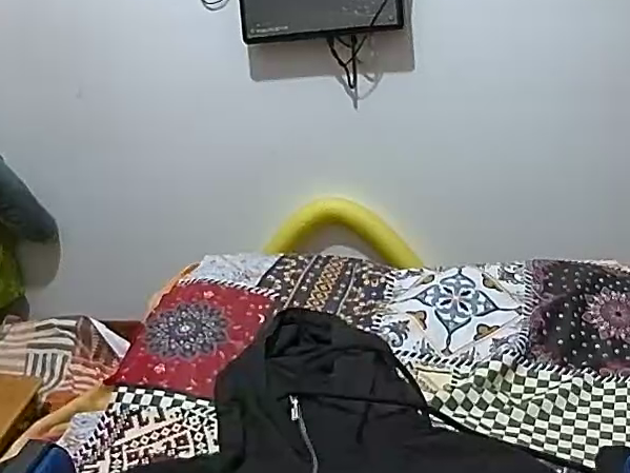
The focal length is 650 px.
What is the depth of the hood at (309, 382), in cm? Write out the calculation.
Real size ≈ 19.3 cm
Opposite edges: (217, 412), (393, 355)
Size in pixels = √((393 - 217)² + (412 - 355)²) = 185 px
Depth = focal length · real size / size in pixels = 650 · 19.3 / 185 = 67.8 cm
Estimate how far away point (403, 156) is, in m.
1.554
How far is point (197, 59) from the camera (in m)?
1.544
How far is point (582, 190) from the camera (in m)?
1.507
